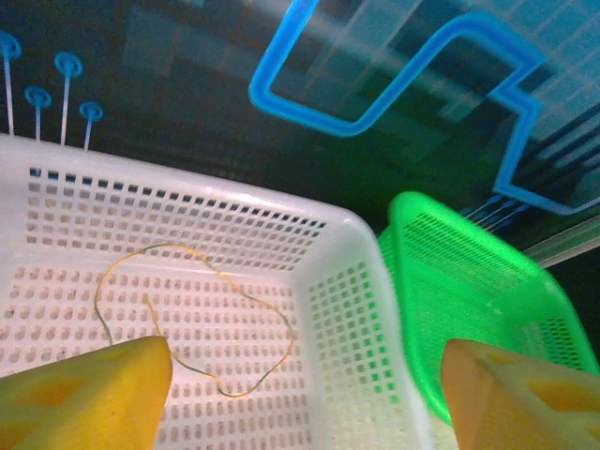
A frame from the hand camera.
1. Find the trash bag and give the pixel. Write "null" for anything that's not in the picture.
null
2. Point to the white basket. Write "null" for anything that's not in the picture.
(339, 228)
